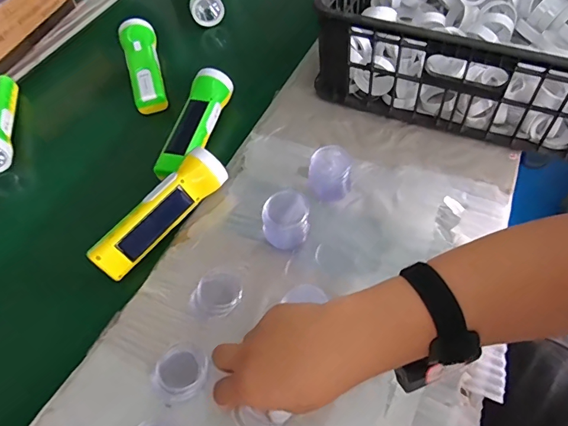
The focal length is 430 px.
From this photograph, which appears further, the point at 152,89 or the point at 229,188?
the point at 152,89

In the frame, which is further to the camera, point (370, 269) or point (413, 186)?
point (413, 186)

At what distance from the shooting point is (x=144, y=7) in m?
1.01

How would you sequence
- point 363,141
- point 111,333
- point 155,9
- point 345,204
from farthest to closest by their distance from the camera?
point 155,9 > point 363,141 > point 345,204 > point 111,333

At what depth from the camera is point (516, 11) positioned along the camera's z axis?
567 mm

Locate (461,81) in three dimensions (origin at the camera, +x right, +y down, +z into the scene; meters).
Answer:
(0.209, -0.154, 0.482)

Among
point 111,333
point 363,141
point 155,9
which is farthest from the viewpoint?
point 155,9

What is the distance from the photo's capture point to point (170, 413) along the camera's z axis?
382mm

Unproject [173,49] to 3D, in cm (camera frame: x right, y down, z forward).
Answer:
(-27.6, -41.1, 109.0)

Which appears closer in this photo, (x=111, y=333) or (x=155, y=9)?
(x=111, y=333)

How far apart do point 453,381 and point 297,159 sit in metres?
0.30

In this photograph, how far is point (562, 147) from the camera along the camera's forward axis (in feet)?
1.62

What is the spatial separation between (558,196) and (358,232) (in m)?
1.27

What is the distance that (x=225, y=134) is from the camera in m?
0.62

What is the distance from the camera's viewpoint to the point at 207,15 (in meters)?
0.72

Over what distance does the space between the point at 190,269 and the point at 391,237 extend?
0.22 m

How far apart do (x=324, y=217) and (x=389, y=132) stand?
0.522ft

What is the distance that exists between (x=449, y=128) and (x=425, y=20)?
0.18 metres

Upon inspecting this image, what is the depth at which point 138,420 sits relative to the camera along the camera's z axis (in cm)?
39.1

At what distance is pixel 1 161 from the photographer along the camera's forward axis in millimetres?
574

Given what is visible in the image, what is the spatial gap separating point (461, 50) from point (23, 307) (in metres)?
1.02

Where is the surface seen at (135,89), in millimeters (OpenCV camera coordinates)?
(-206, -172, 611)

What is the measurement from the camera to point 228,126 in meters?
0.62
